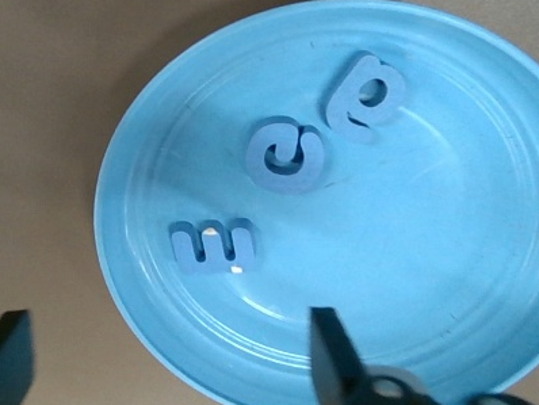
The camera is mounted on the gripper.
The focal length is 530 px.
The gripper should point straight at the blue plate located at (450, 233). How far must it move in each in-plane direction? Roughly 11.5 centimetres to the right and 1.1 centimetres up.
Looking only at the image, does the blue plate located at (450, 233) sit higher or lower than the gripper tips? In the image, the blue plate located at (450, 233) appears higher than the gripper tips.
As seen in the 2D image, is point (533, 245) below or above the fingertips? In the 2D image, point (533, 245) is above the fingertips.
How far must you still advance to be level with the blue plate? 5.7 centimetres forward.
